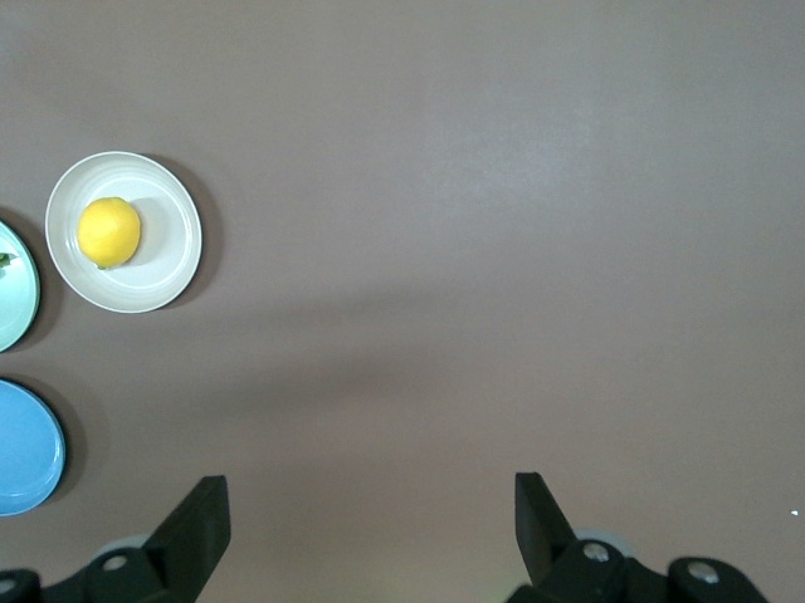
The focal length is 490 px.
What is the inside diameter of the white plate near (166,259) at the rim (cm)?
18.4
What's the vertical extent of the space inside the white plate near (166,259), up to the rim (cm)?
1.8
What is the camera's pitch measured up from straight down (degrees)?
9
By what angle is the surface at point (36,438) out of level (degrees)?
3
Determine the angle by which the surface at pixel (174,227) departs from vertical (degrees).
86
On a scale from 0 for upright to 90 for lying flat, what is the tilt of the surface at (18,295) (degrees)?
80
